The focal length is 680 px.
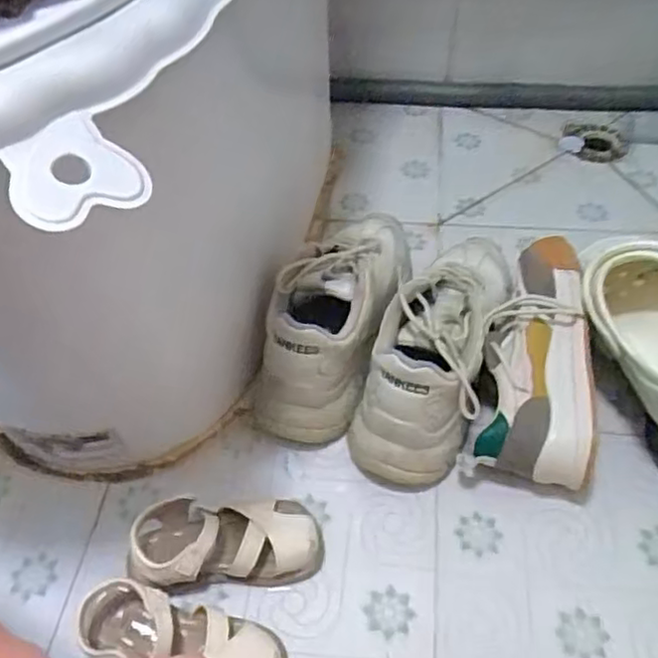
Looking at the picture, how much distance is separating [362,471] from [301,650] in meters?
0.160

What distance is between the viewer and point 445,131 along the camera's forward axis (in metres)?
0.985

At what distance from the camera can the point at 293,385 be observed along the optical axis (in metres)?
0.616

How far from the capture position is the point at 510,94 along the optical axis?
1005 millimetres

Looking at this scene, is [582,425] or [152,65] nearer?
[152,65]

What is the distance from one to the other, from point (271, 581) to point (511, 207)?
554 mm

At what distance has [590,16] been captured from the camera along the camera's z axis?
994mm

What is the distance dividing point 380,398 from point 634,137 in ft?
2.102

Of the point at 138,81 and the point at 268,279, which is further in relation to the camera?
the point at 268,279

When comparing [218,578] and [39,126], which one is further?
[218,578]

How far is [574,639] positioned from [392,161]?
2.115 feet

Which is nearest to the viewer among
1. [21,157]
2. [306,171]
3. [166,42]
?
[21,157]

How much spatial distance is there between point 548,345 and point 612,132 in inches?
20.49

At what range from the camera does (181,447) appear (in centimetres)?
65.8

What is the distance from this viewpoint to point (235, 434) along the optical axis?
2.169ft

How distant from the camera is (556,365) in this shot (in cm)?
60.1

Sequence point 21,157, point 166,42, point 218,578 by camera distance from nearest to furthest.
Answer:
point 21,157 < point 166,42 < point 218,578

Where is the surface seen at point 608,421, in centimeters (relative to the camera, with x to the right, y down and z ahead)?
(26.5, 8.8, 64.8)

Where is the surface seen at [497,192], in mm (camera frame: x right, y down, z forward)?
(220, -179, 895)

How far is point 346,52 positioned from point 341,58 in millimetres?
14

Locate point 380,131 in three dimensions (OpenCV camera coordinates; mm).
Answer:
(76, -293, 1014)

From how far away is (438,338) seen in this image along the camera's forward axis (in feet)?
1.942

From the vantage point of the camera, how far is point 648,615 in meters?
0.536
